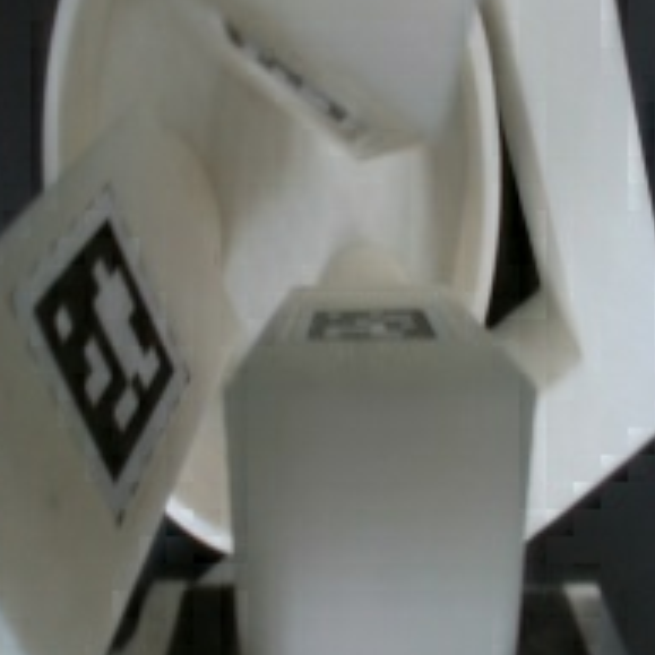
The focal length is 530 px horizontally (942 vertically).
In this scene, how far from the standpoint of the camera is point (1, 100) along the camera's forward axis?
145 mm

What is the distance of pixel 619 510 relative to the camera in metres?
0.17

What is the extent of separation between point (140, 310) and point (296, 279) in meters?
0.05

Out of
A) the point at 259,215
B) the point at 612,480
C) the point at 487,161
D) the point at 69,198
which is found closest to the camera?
the point at 69,198

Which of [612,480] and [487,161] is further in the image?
[612,480]

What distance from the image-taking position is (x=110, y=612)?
81 mm

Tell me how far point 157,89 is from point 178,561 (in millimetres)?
84

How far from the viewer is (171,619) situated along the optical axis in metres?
0.08

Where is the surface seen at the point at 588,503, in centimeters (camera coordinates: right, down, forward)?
(8.2, 3.1, 16.7)

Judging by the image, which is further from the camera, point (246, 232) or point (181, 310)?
point (246, 232)

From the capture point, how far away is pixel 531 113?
0.11 meters

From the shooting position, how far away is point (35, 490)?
7.9cm

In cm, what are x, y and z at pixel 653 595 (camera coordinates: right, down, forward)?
(10.6, 4.9, 17.3)

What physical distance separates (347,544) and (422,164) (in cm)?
8.5

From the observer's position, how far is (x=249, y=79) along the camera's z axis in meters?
0.13

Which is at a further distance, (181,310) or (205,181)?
(205,181)

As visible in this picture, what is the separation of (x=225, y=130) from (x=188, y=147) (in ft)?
0.03

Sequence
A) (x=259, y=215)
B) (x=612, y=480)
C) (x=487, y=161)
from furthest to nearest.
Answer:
(x=612, y=480), (x=259, y=215), (x=487, y=161)

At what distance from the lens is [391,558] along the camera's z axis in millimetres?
70

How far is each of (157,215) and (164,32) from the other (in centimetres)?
3.3

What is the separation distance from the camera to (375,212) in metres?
0.14

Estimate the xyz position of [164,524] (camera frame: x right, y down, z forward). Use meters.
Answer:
(-0.051, 0.035, 0.170)

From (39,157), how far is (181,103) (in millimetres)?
43
